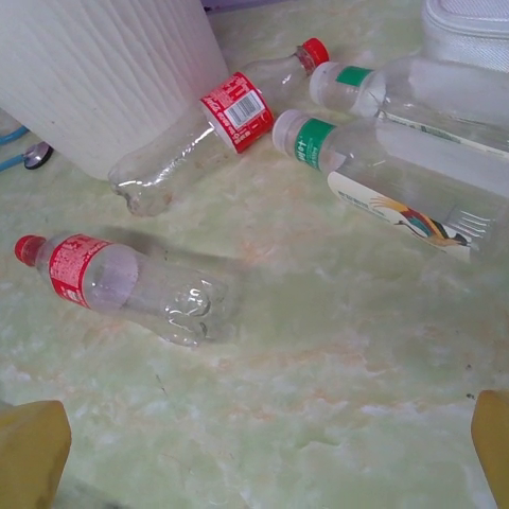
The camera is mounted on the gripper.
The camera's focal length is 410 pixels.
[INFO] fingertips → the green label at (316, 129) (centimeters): 28.1
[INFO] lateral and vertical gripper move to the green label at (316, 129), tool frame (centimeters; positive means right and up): 4.2, 2.4
